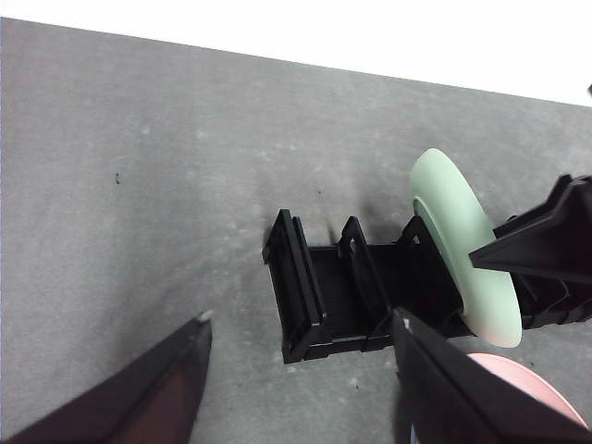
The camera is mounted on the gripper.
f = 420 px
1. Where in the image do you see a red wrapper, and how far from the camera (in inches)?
not found
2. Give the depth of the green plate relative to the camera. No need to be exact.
13 inches
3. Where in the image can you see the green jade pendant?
green jade pendant not visible
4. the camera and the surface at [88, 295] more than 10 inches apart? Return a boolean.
true
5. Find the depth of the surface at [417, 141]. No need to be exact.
26 inches
